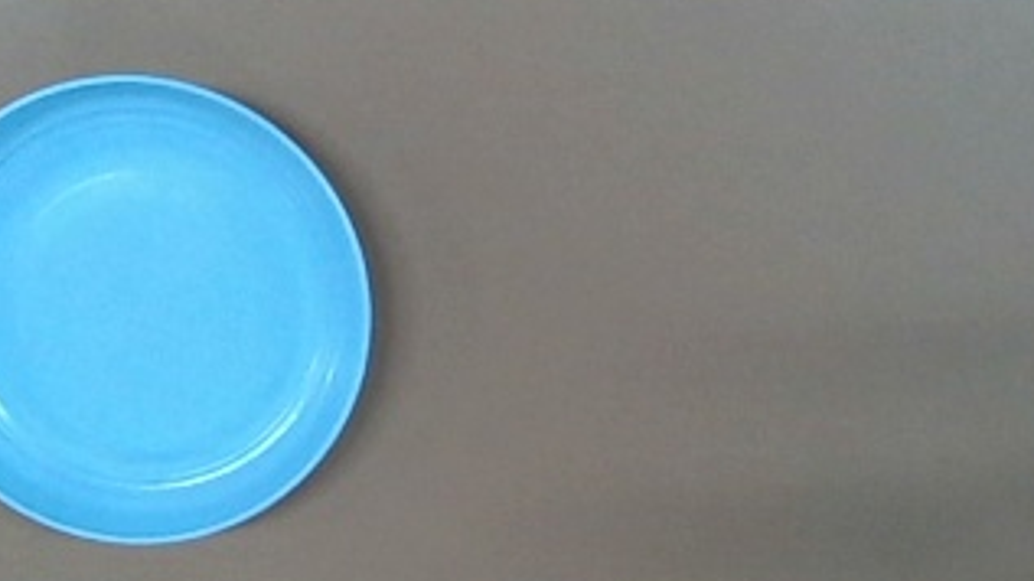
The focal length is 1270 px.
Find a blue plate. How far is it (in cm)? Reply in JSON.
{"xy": [132, 275], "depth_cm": 54.3}
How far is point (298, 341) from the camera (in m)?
0.546
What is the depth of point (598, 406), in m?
0.555
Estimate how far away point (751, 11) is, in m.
0.522
